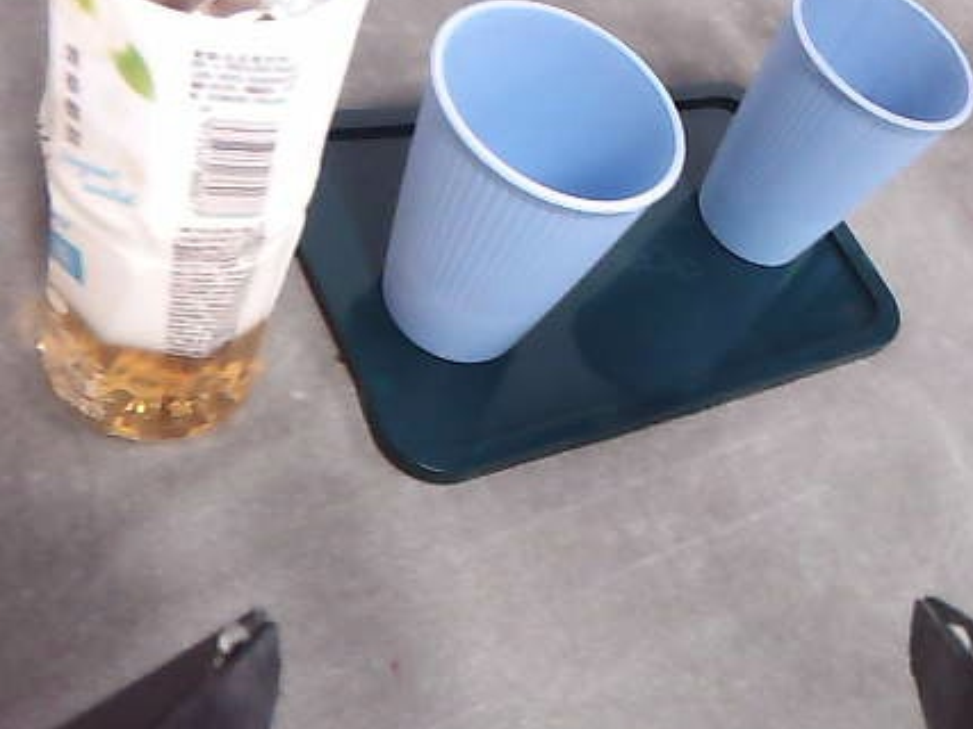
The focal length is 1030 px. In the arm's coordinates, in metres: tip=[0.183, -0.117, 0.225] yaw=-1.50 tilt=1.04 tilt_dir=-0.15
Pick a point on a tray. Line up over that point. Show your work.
Tray: at (675, 329)
Spot straight below the gripper: below the picture
Error right in the picture ≈ 0.109 m
Error up in the picture ≈ 0.232 m
Picture right, in the arm's axes = (cos(yaw), sin(yaw)) = (cos(-1.50), sin(-1.50)) = (0.071, -0.997)
Picture up, in the arm's axes = (-sin(yaw), cos(yaw)) = (0.997, 0.071)
Move = error right · picture right + error up · picture up = 0.109 · (0.071, -0.997) + 0.232 · (0.997, 0.071) = (0.239, -0.092) m
New position = tip + move = (0.183, -0.117) + (0.239, -0.092) = (0.422, -0.209) m
Distance to move = √(0.239² + (-0.092)²) = 0.256 m
Lined up already (within 0.02 m)? 0.256 ≥ 0.02, so no
